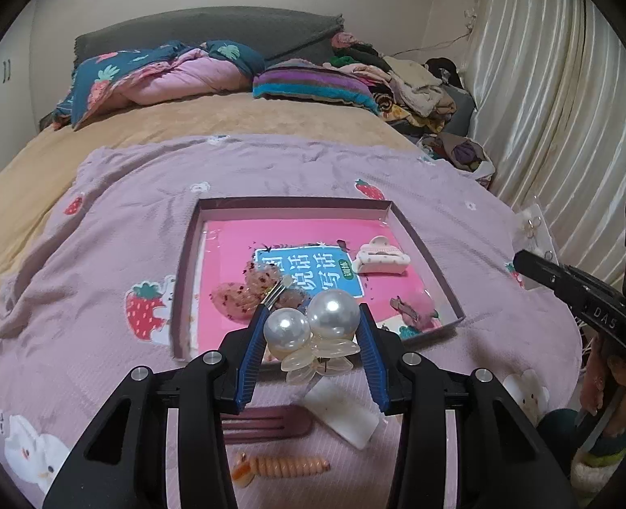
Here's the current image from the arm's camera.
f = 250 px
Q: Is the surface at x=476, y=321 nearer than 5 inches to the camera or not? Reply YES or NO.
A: NO
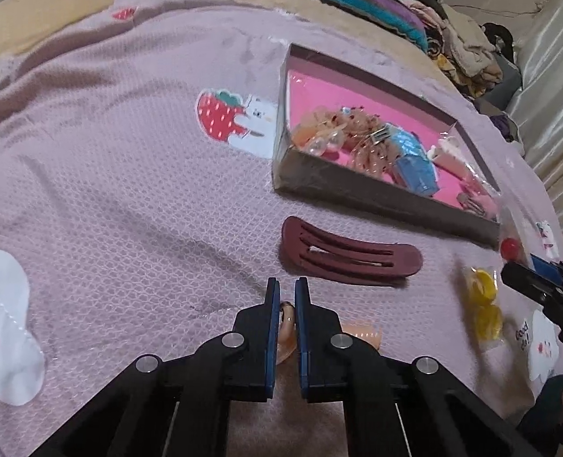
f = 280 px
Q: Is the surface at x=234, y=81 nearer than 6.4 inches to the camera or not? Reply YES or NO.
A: NO
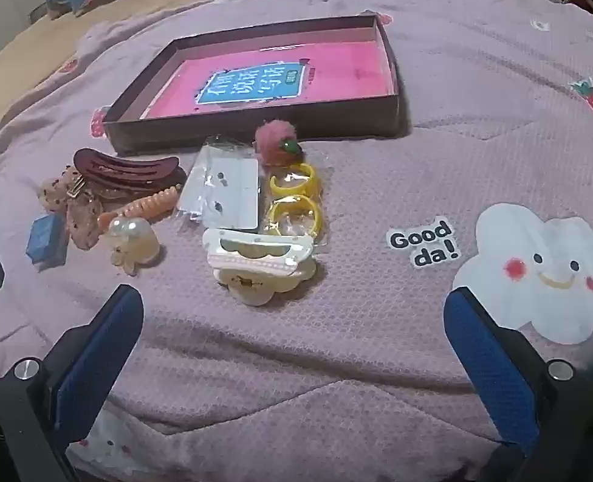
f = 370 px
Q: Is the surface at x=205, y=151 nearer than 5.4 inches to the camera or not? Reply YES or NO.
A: NO
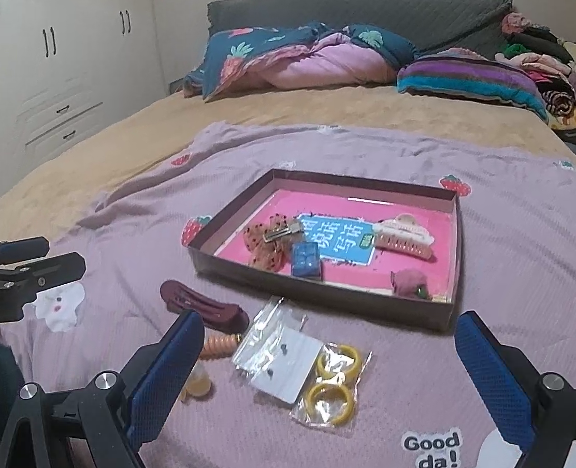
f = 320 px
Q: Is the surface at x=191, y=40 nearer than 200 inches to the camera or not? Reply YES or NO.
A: YES
